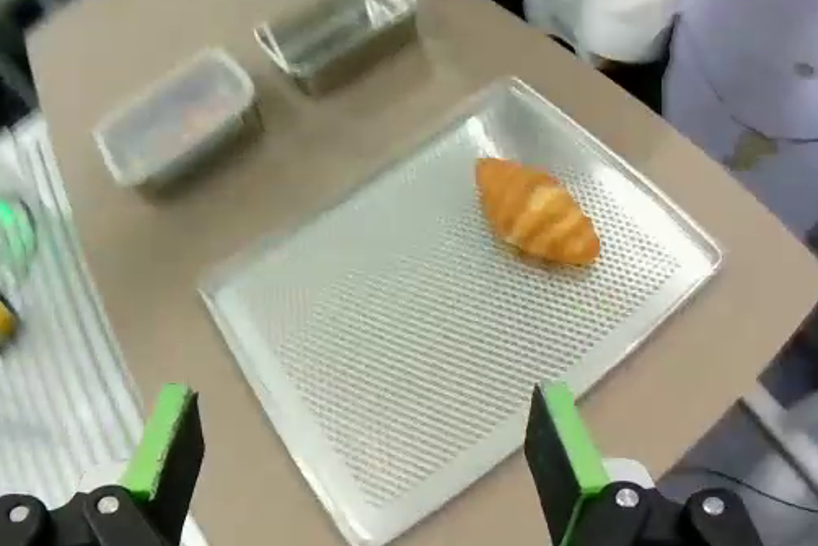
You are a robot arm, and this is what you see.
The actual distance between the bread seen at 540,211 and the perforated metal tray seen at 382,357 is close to 18.6cm.
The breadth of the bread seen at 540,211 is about 7.3cm.
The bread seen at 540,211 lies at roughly 49.4cm from the camera.
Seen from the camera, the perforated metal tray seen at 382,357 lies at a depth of 50.6cm.
